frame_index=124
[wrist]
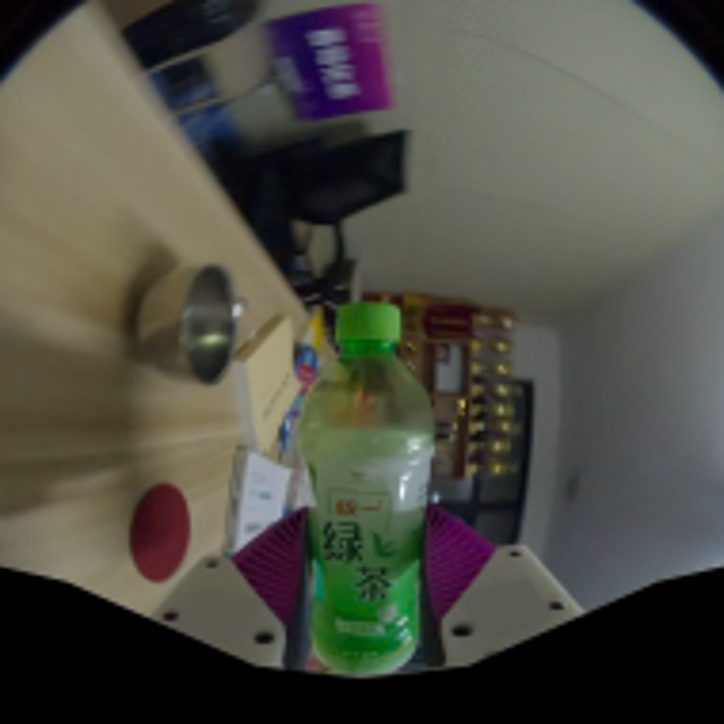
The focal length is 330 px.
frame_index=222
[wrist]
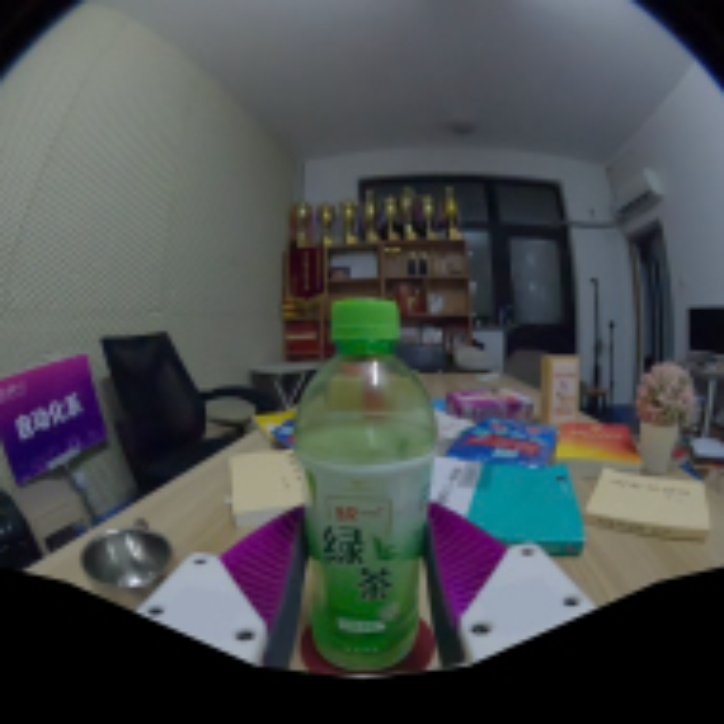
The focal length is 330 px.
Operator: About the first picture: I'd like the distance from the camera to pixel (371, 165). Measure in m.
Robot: 1.19
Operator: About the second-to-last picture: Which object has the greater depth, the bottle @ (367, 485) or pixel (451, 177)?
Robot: pixel (451, 177)
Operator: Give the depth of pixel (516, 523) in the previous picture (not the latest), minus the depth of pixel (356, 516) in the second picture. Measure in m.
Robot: 3.23
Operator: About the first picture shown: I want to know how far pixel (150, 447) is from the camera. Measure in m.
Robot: 0.25
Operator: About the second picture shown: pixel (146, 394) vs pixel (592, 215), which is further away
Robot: pixel (592, 215)
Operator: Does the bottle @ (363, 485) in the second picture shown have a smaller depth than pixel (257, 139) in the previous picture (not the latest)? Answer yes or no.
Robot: Yes.
